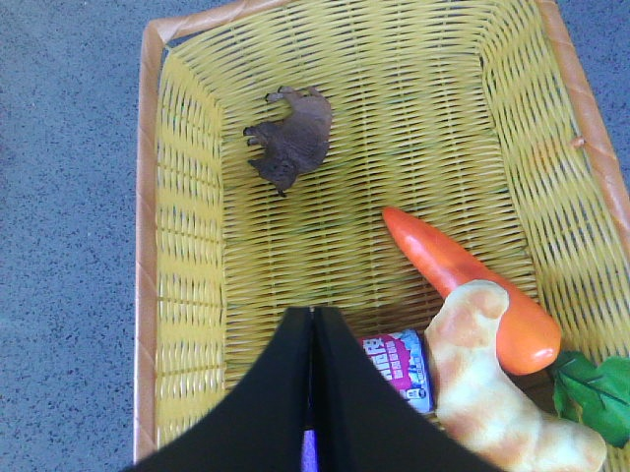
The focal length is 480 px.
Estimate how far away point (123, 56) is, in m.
0.426
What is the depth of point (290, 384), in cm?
7.9
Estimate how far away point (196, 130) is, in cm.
35.6
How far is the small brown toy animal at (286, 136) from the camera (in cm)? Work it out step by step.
Physical size ≈ 7.7 cm
Opposite edges: (254, 167), (326, 99)
Size in the image = √((326 − 254)² + (167 − 99)²) = 99 px
Depth = focal length × physical size ÷ size in the image = 480 × 7.7 ÷ 99 = 37.3 cm
